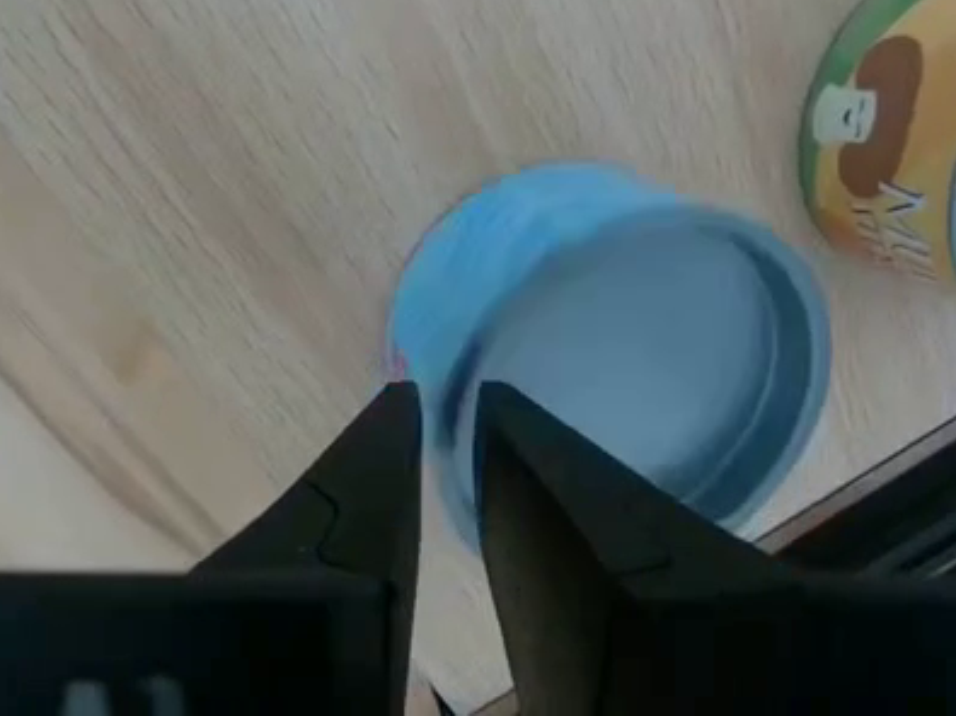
Should you shift left or right to be lined up with the pale blue round-topped metal can at <632, 366>?
Options: left | right
right
Is the pale blue round-topped metal can at <632, 366> beyond where the jaws end up after a 2 inches advance along their pointing direction?
Options: No | Yes
No
